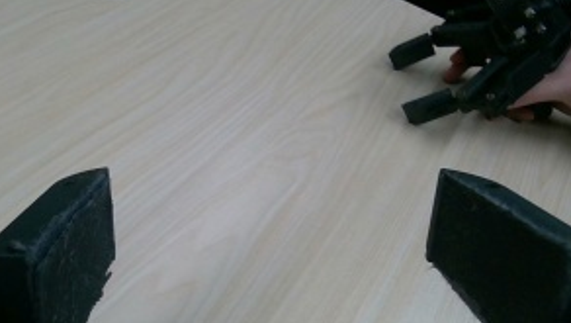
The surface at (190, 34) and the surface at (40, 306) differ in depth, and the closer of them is the surface at (40, 306).
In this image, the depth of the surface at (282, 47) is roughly 0.430 metres.
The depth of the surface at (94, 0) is 0.410 metres.
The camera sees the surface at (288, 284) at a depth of 0.265 metres.
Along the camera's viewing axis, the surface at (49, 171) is 0.273 metres out.
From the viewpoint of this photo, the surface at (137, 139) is 0.309 metres away.
